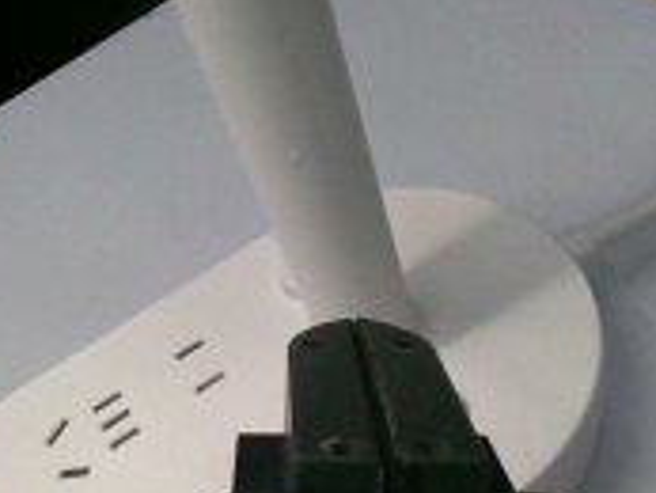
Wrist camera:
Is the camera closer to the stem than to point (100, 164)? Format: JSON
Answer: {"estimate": true}
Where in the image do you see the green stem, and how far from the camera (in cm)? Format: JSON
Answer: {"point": null, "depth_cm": null}
